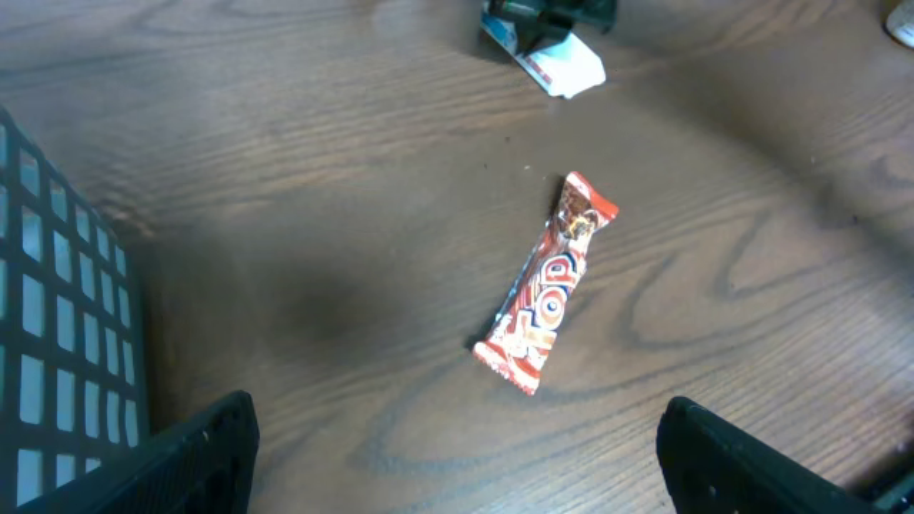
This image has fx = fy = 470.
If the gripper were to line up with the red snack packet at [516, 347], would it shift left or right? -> right
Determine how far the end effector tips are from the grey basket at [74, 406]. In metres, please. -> 0.202
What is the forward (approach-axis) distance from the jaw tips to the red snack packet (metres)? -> 0.206
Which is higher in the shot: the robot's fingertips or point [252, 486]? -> the robot's fingertips
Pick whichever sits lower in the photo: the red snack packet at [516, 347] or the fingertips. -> the fingertips
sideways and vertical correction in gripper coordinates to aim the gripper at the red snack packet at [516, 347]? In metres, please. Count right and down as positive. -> (0.041, 0.137)
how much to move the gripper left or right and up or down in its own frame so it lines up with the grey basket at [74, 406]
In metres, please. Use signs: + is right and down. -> (-0.169, 0.075)
